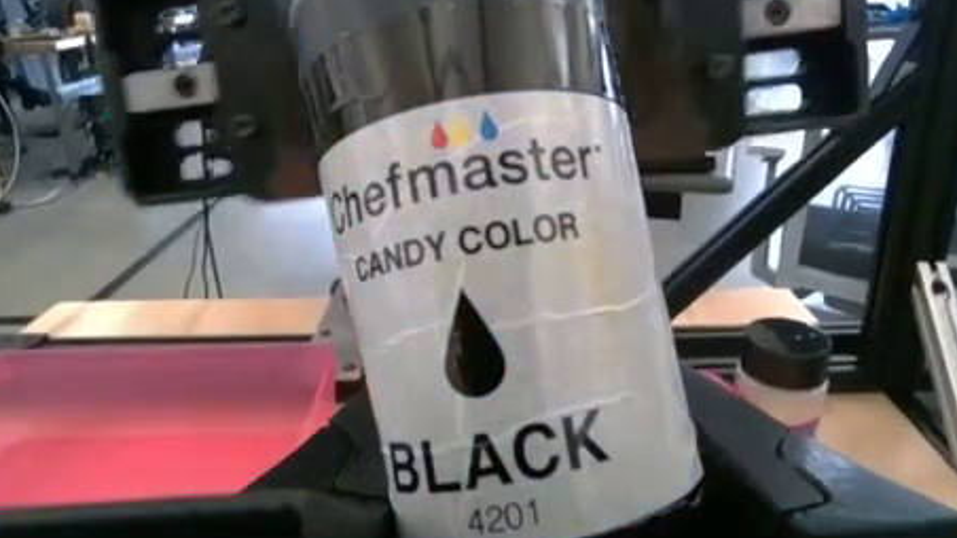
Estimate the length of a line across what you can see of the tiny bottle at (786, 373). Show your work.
True size ≈ 4.5 cm
Opposite edges: (741, 362), (827, 383)
Size in the image = sqrt((827 - 741)^2 + (383 - 362)^2) = 89 px
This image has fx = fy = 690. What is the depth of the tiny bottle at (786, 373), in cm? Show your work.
Depth = focal length * true size / size in the image = 690 * 4.5 / 89 = 34.9 cm
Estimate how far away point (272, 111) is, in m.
0.155
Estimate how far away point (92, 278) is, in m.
2.844
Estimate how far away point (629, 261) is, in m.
0.062
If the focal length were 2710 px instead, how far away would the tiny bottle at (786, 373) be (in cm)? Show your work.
Depth = focal length * true size / size in the image = 2710 * 4.5 / 89 = 137.0 cm
